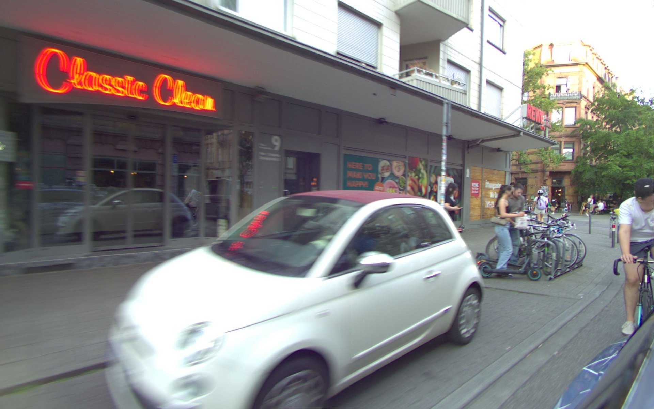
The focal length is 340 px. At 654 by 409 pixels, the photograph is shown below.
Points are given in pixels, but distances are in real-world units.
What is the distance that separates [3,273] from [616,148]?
149ft

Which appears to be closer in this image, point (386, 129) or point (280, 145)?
point (280, 145)

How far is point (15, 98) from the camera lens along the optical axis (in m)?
5.01

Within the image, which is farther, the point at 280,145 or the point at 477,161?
the point at 477,161

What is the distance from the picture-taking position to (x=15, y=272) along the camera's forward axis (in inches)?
193

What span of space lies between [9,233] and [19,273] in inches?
30.3

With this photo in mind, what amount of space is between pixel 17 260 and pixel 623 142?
42275mm

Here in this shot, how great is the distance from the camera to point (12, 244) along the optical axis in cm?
564

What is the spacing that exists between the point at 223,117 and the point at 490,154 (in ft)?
39.1

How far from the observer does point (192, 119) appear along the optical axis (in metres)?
6.49

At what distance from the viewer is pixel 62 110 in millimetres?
5860

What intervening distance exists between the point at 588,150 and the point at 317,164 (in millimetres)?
38907

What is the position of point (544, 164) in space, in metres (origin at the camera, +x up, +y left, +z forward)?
(3.89, -24.89, 38.00)

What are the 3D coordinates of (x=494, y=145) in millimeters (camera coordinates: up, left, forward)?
(2307, -7516, 14785)

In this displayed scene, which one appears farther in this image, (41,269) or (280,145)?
(280,145)

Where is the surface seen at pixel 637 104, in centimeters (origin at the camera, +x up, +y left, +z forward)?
(886, -3025, 3245)

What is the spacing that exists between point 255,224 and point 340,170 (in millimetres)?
5855

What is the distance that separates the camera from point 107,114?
19.5 feet

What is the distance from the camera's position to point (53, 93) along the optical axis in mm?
5014

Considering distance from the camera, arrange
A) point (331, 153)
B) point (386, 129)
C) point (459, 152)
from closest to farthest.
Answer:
point (331, 153) < point (386, 129) < point (459, 152)

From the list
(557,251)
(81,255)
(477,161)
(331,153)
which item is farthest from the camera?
(477,161)

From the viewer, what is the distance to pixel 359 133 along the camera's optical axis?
9.32m

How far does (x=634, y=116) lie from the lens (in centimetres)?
3215
